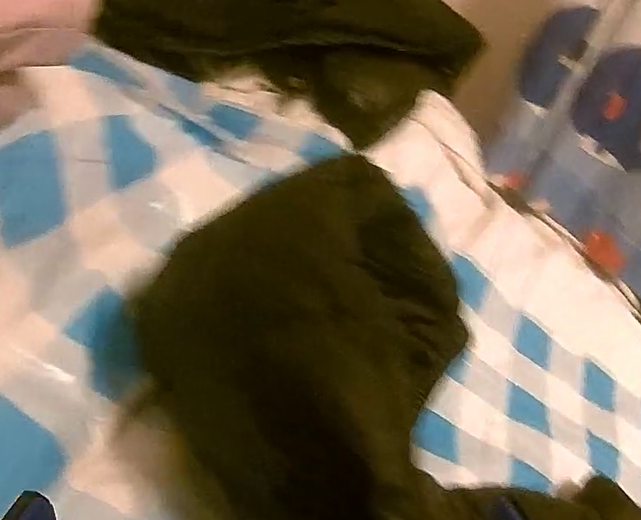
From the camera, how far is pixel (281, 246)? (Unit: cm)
19.6
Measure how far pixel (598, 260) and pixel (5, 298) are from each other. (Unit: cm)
96.5
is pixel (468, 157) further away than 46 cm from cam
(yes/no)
Yes.
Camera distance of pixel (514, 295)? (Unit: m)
0.584
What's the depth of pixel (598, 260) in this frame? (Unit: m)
0.916
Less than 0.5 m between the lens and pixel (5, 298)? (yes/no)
Yes.
